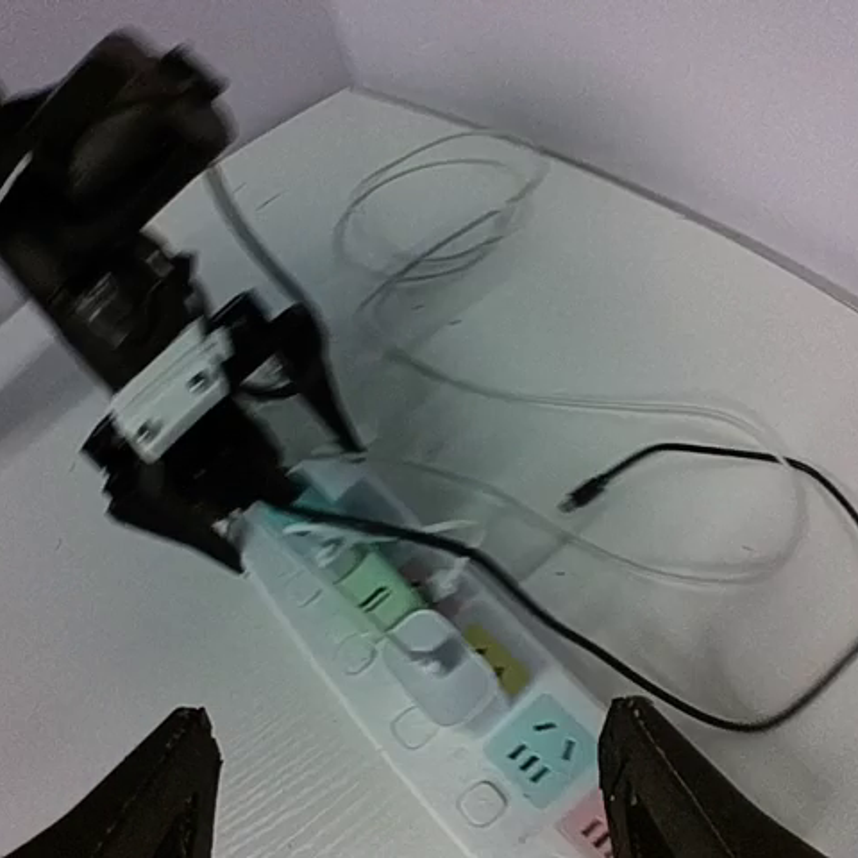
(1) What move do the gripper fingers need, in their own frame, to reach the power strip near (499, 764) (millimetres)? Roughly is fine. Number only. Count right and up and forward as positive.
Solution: [34, -115, 68]
